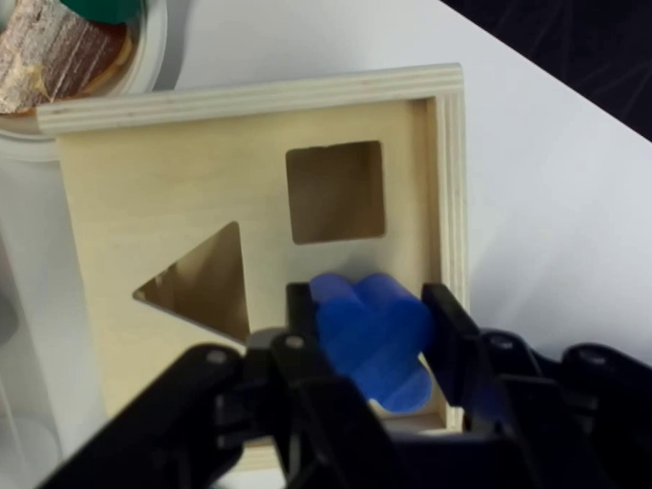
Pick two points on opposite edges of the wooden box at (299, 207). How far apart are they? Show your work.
Physical size: about 13.8 cm
Opposite edges: (79, 260), (463, 169)
Apparent size = sqrt((463 - 79)^2 + (260 - 169)^2) = 395 px
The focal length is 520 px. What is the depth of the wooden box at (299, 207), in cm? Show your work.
Distance from the camera = focal length * physical size / apparent size = 520 * 13.8 / 395 = 18.2 cm
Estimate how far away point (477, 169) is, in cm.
31.6
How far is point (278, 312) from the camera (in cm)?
19.5
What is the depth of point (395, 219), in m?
0.190
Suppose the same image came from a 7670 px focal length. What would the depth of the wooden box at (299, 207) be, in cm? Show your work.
Distance from the camera = focal length * physical size / apparent size = 7670 * 13.8 / 395 = 268.0 cm
